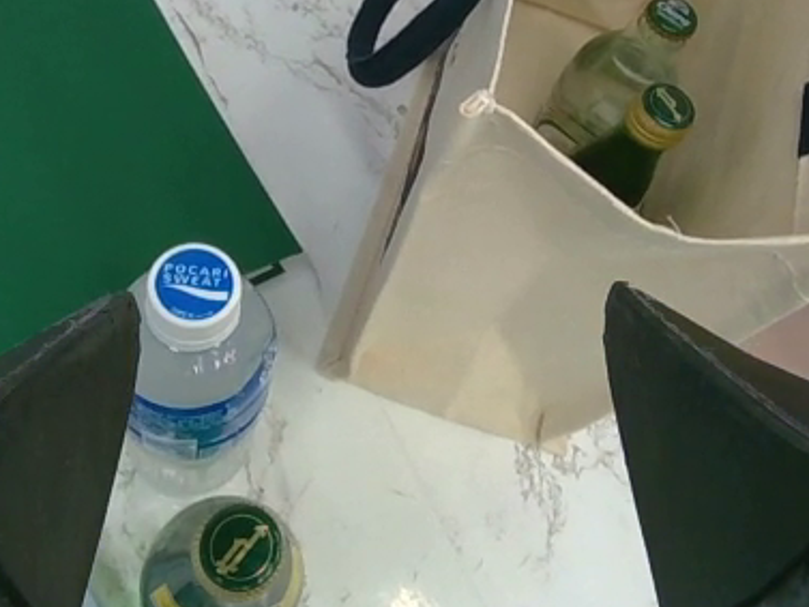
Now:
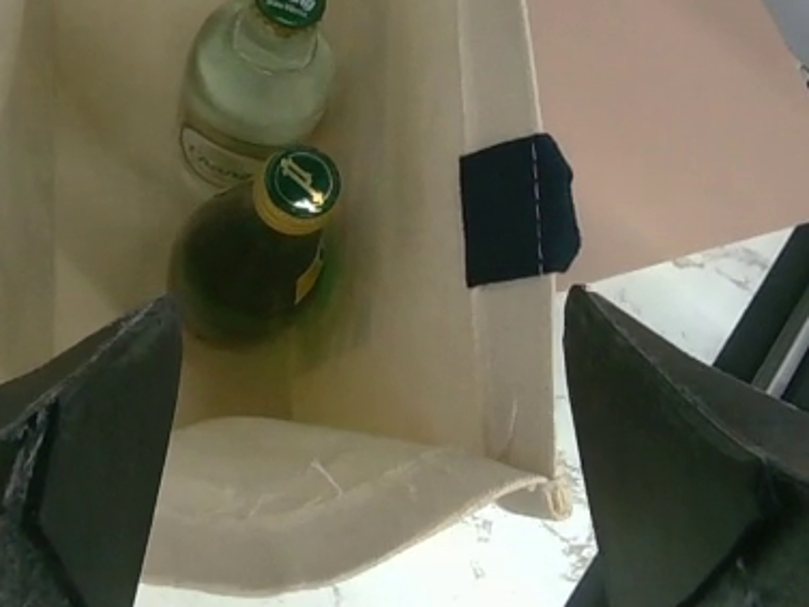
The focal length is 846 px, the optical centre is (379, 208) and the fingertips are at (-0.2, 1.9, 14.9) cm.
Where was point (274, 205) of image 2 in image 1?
[647, 115]
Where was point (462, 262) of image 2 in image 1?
[795, 145]
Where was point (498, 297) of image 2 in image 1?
out of view
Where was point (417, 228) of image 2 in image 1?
[747, 152]
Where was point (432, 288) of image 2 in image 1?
[757, 179]
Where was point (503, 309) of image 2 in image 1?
out of view
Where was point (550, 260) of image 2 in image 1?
out of view
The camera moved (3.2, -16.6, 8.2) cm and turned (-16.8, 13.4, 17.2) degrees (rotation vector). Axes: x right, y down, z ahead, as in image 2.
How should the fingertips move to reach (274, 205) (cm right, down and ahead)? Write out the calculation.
Match in image 1: (647, 115)
Lens distortion: small
With the camera's turn undone = (647, 115) rotated by (16.8, -13.4, -17.2) degrees = (377, -191)
Parallax in y = -191 - 205 = -396 px
Pixels from centre = -191 - 208 = -399 px
Depth = (focal length · move down - pixels from centre · move ahead) / parallax = (846 · (-16.6) - (-399) · 8.2) / (-396) = (-14043.6 - (-3271.8)) / (-396) = -10771.8 / (-396) = 27.2 cm
Right of the camera = (x - centre x) · depth / focal length = (274 - 379) · 27.2 / 846 = -3.4 cm
Down from the camera = (y - centre y) · depth / focal length = (205 - 208) · 27.2 / 846 = -0.1 cm
Offset = (right, down, depth) - fingertips = (-3.4, -0.1, 27.2) - (-0.2, 1.9, 14.9) = (-3.2, -2.0, 12.3) cm
Between the fingers? no
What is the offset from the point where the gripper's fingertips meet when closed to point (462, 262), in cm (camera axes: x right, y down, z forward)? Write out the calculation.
Match in image 1: (795, 145)
Lens distortion: small
With the camera's turn undone = (795, 145) rotated by (16.8, -13.4, -17.2) degrees = (523, -194)
Parallax in y = -194 - 262 = -456 px
Pixels from centre = -194 - 208 = -402 px
Depth = (focal length · move down - pixels from centre · move ahead) / parallax = (846 · (-16.6) - (-402) · 8.2) / (-456) = (-14043.6 - (-3296.4)) / (-456) = -10747.2 / (-456) = 23.6 cm
Right of the camera = (x - centre x) · depth / focal length = (462 - 379) · 23.6 / 846 = 2.3 cm
Down from the camera = (y - centre y) · depth / focal length = (262 - 208) · 23.6 / 846 = 1.5 cm
Offset = (right, down, depth) - fingertips = (2.3, 1.5, 23.6) - (-0.2, 1.9, 14.9) = (2.5, -0.4, 8.7) cm
Between the fingers? no
